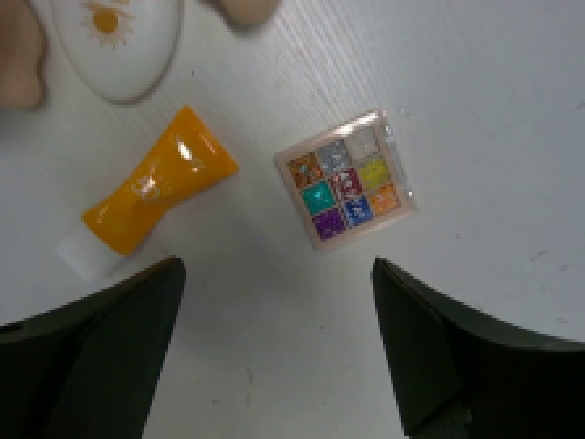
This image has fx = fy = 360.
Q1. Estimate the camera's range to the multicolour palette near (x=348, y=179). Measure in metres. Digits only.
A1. 0.226

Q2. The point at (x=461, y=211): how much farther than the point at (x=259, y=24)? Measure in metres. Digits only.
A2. 0.043

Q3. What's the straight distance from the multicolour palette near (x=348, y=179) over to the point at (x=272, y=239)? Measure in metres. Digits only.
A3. 0.064

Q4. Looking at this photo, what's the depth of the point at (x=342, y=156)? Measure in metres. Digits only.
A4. 0.222

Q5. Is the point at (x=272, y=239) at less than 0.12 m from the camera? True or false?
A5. false

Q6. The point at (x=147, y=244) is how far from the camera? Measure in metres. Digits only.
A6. 0.234

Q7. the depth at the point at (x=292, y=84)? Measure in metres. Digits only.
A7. 0.210

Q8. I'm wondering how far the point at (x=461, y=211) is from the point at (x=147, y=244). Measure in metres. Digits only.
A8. 0.211

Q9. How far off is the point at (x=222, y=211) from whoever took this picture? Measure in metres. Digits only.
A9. 0.230

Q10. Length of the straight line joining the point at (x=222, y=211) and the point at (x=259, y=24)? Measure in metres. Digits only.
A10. 0.111

